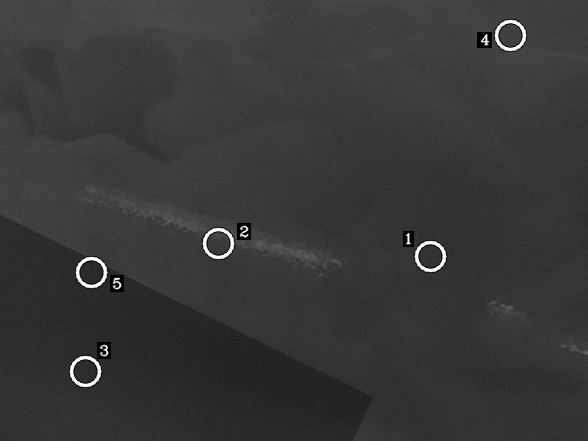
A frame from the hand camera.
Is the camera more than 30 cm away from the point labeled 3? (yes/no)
no
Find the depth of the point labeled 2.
14.0 cm
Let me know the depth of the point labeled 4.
13.4 cm
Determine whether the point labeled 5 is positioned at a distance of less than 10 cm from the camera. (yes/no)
no
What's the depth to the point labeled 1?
13.3 cm
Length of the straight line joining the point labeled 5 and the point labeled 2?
3.1 cm
